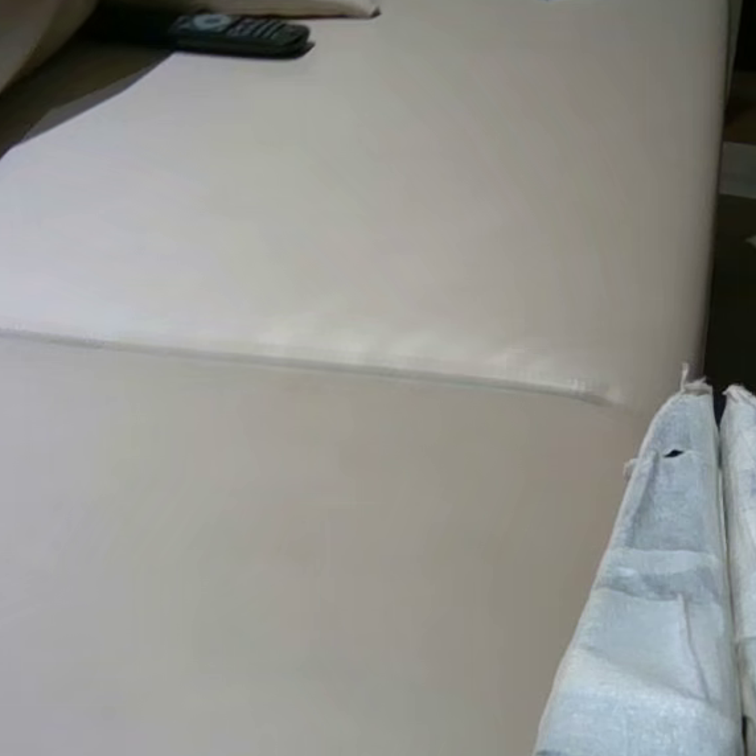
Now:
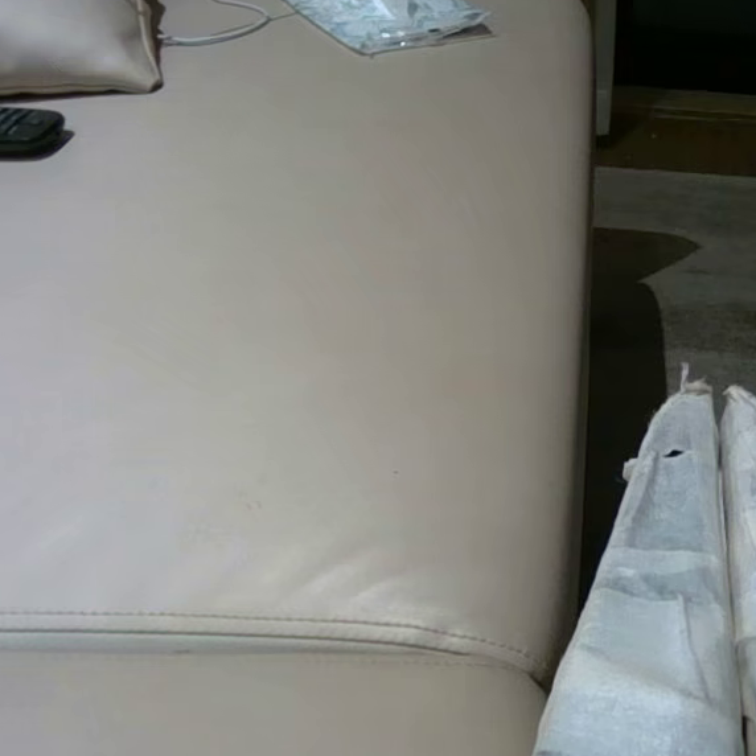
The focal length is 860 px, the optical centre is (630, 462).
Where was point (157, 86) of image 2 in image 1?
[376, 14]
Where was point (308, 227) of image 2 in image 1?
[499, 120]
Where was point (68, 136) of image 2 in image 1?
[310, 46]
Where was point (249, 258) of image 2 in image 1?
[454, 138]
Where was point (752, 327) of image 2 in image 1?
out of view
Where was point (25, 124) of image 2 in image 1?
[283, 32]
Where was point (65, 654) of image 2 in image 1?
[335, 377]
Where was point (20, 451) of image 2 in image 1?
[293, 251]
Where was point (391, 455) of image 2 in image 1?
[567, 275]
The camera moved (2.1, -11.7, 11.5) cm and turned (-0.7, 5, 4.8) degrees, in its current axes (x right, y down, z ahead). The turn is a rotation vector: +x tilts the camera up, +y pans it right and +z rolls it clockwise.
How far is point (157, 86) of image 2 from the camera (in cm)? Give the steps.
In image 1: (376, 14)
Lens distortion: small
Without the rotation = (376, 14) rotated by (0.7, -5, -4.8) degrees = (251, 13)
Disparity in x = 251 − 157 = 94 px
Pixels from centre = 251 − 630 = -379 px
Depth = (focal length × move right − pixels from centre × move ahead) ÷ disparity = (860 × 2.1 − (-379) × 11.5) ÷ 94 = (1806 − (-4358.5)) ÷ 94 = 6164.5 ÷ 94 = 65.6 cm
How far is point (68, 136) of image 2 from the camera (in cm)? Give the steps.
In image 1: (310, 46)
Lens distortion: small
Without the rotation = (310, 46) rotated by (0.7, -5, -4.8) degrees = (183, 49)
Disparity in x = 183 − 68 = 115 px
Pixels from centre = 183 − 630 = -447 px
Depth = (focal length × move right − pixels from centre × move ahead) ÷ disparity = (860 × 2.1 − (-447) × 11.5) ÷ 115 = (1806 − (-5140.5)) ÷ 115 = 6946.5 ÷ 115 = 60.4 cm
